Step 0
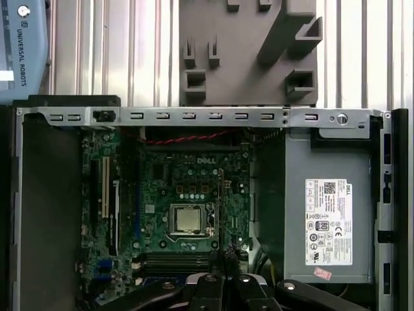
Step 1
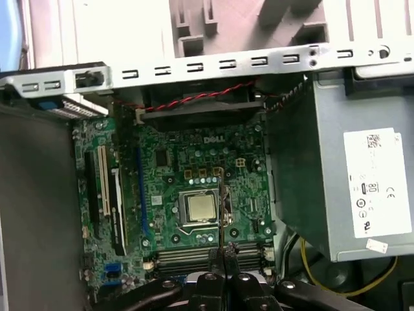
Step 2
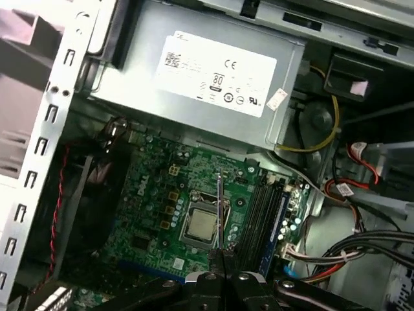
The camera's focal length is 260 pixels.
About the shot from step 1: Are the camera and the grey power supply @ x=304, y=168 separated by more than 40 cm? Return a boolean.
False

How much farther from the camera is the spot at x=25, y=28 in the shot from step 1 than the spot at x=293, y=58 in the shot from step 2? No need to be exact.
16 cm

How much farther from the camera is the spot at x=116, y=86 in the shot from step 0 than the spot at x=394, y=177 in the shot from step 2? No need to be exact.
6 cm

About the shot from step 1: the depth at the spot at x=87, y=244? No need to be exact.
33 cm

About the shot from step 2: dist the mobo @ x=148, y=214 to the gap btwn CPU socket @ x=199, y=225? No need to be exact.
6 cm

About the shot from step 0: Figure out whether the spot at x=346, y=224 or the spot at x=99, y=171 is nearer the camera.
The spot at x=346, y=224

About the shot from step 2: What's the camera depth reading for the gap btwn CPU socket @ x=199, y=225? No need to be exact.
31 cm

